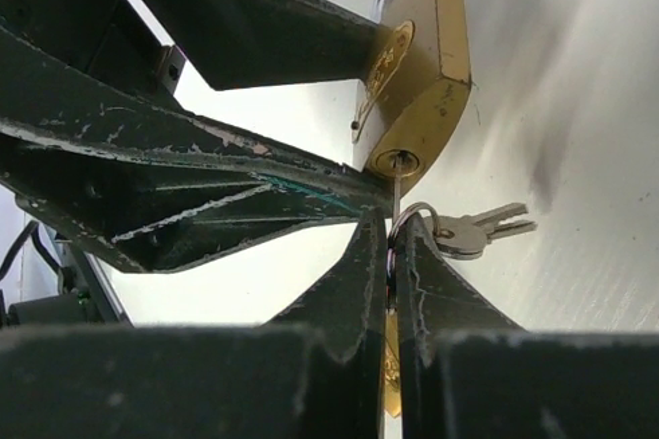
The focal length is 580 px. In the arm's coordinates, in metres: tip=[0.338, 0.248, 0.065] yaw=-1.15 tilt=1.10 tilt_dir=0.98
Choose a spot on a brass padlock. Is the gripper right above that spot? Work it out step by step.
Brass padlock: at (416, 83)
Going straight down, the gripper lands at: (498, 207)
Offset right in the image ≈ 0.007 m (measured in the arm's xy plane; from this camera angle, the point appears left of the landing spot)
Offset up in the image ≈ 0.034 m
Image right, in the arm's axes = (cos(yaw), sin(yaw)) = (cos(-1.15), sin(-1.15)) = (0.408, -0.913)
Image up, in the arm's axes = (-sin(yaw), cos(yaw)) = (0.913, 0.408)
Move = offset right * image right + offset up * image up = 0.007 * (0.408, -0.913) + 0.034 * (0.913, 0.408) = (0.034, 0.007) m
Target = tip + move = (0.338, 0.248) + (0.034, 0.007) = (0.372, 0.255) m
Length of the move = sqrt(0.034^2 + 0.007^2) = 0.035 m
Lined up (within 0.02 m)? 0.035 >= 0.02, so no
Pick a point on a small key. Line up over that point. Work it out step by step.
Small key: at (467, 231)
Going straight down, the gripper lands at: (498, 207)
Offset right in the image ≈ 0.010 m (measured in the arm's xy plane; from this camera angle, the point appears left of the landing spot)
Offset up in the image ≈ -0.004 m
Image right, in the arm's axes = (cos(yaw), sin(yaw)) = (cos(-1.15), sin(-1.15)) = (0.408, -0.913)
Image up, in the arm's axes = (-sin(yaw), cos(yaw)) = (0.913, 0.408)
Move = offset right * image right + offset up * image up = 0.010 * (0.408, -0.913) + (-0.004) * (0.913, 0.408) = (0.000, -0.011) m
Target = tip + move = (0.338, 0.248) + (0.000, -0.011) = (0.338, 0.237) m
Length of the move = sqrt(0.000^2 + (-0.011)^2) = 0.011 m
Lined up before moving (within 0.02 m)? 0.011 < 0.02, so yes
